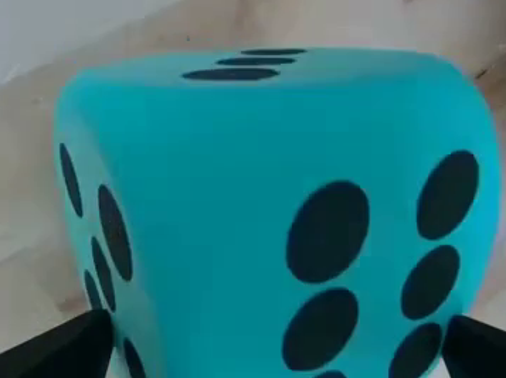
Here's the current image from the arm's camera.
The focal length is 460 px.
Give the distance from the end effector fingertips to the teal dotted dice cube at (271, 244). Approx. 4.4 cm.
